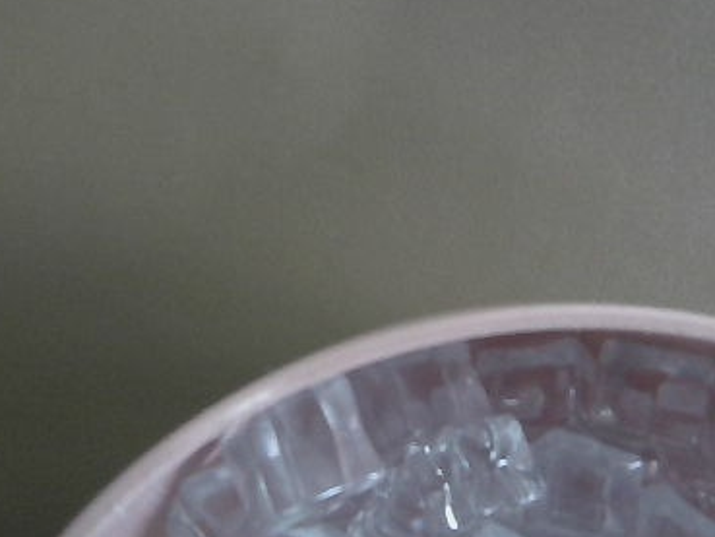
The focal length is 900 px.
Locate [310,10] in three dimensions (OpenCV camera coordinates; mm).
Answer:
(-11, -63, 216)

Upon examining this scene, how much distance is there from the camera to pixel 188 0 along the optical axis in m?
0.216

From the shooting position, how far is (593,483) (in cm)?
18.4

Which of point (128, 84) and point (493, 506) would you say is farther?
point (128, 84)

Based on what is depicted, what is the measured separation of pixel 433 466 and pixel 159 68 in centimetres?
11.5

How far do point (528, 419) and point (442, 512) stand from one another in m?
0.026

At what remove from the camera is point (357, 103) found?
8.66 inches

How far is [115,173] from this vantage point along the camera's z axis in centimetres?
22.3

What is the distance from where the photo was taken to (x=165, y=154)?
22.2 centimetres

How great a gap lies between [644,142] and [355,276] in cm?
8.0

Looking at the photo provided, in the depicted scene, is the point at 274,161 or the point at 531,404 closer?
the point at 531,404

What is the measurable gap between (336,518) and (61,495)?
90mm

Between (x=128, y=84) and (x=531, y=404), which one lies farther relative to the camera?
(x=128, y=84)

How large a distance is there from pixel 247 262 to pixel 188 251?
0.015 metres

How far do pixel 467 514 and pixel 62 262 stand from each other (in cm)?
11.7

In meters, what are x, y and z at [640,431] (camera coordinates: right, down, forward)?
(0.059, 0.034, 0.186)

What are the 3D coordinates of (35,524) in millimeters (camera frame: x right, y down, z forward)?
(-82, 65, 236)

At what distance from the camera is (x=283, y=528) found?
17.7 cm

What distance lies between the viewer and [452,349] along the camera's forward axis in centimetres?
18.6

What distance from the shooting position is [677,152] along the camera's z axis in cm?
22.2

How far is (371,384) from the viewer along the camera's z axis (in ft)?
0.590
